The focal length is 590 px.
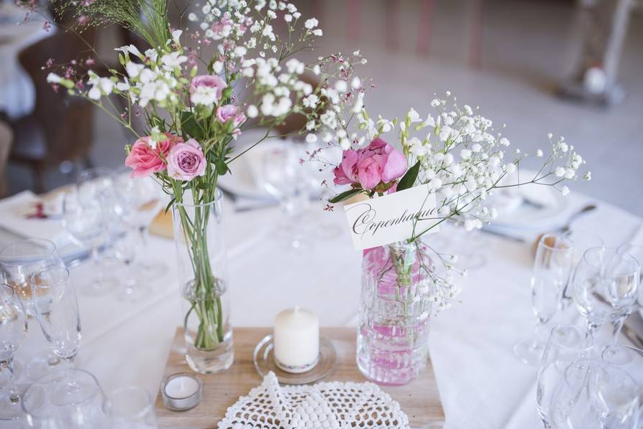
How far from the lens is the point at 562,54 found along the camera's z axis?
6028 millimetres

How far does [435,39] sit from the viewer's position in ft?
21.3

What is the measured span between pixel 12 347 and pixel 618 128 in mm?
4447

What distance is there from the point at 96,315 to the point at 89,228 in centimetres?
20

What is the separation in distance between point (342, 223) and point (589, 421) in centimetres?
86

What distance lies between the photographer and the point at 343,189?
66.2 inches

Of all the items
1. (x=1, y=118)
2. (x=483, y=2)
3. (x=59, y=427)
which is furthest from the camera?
(x=483, y=2)

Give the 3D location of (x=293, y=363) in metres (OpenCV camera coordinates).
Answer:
(-0.05, 0.27, 1.07)

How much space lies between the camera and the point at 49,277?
1.05m

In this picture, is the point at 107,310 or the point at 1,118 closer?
the point at 107,310

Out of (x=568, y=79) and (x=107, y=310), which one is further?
(x=568, y=79)

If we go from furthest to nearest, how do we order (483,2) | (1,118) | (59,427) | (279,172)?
(483,2), (1,118), (279,172), (59,427)

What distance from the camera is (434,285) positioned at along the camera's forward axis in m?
0.98

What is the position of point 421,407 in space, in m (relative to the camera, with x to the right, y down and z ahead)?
(0.17, 0.33, 1.00)

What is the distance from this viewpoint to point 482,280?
1.37 meters

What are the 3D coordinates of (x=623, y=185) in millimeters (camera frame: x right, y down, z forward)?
(1857, -179, 3631)

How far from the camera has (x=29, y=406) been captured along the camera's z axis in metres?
0.75

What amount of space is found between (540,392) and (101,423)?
2.03ft

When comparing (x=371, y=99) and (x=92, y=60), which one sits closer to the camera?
(x=92, y=60)

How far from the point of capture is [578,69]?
488cm

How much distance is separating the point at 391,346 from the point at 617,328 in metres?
0.47

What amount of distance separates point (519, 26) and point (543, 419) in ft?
23.0

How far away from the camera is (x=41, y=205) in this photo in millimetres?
1519
